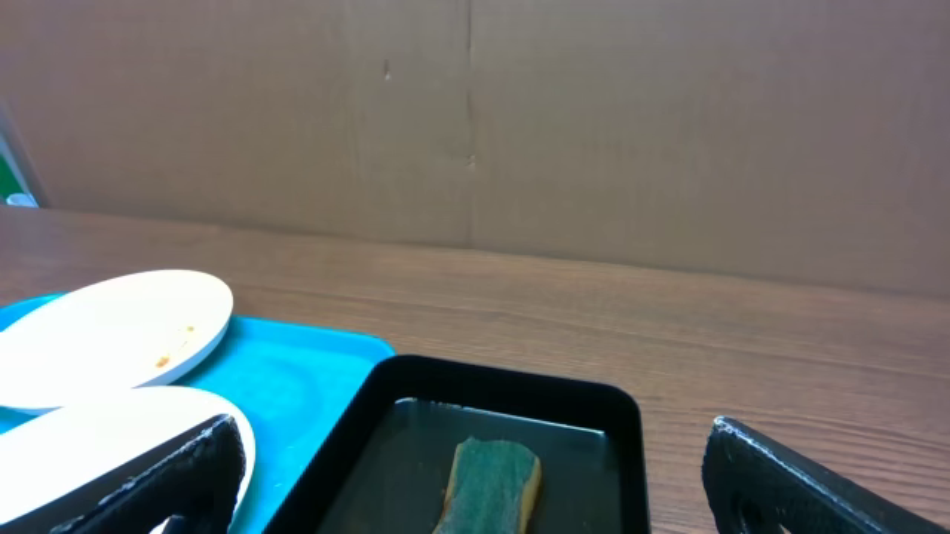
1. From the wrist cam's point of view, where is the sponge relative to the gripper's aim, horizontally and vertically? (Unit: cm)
right 1.4 cm, down 15.8 cm
